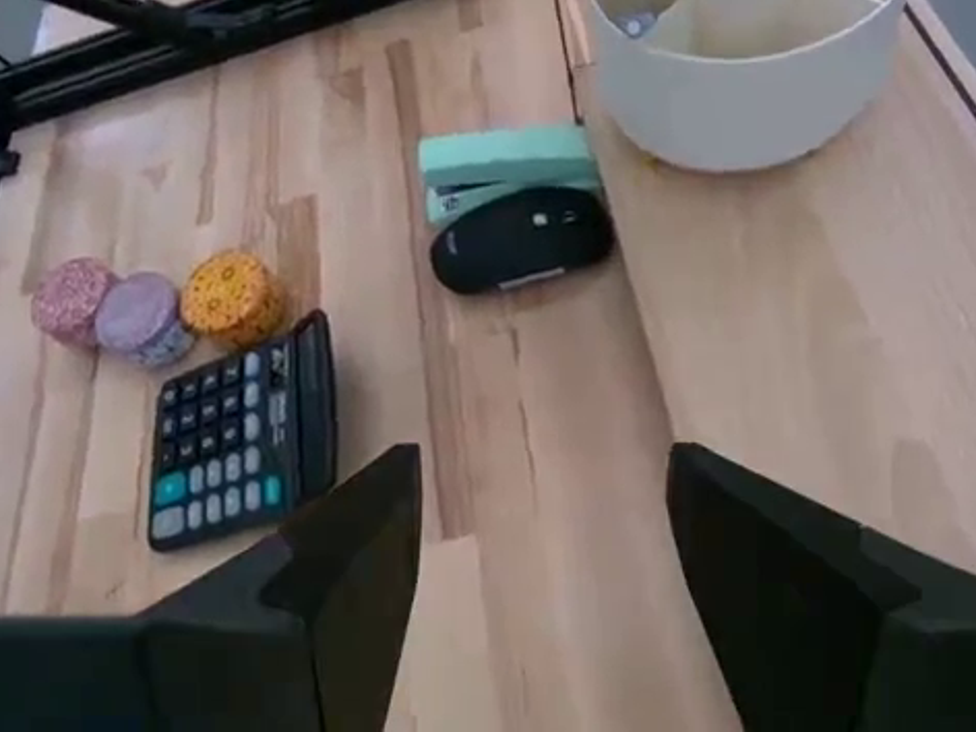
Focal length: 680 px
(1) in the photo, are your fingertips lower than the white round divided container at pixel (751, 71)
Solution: Yes.
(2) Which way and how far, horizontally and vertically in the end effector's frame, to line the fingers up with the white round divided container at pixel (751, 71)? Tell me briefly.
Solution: Move the gripper 103 mm right and 71 mm up.
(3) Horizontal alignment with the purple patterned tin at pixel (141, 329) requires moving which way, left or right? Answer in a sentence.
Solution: With respect to the fingers, the purple patterned tin at pixel (141, 329) is located on the left.
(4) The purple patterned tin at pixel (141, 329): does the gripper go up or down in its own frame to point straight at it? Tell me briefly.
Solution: It's down.
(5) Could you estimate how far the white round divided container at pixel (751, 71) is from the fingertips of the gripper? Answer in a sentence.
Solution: From the end effector fingertips to the white round divided container at pixel (751, 71) it is 250 mm.
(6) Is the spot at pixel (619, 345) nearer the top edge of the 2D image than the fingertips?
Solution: Yes.
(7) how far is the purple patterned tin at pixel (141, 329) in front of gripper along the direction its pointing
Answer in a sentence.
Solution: In the gripper's forward direction, the gap from the tips to the purple patterned tin at pixel (141, 329) measures 328 mm.
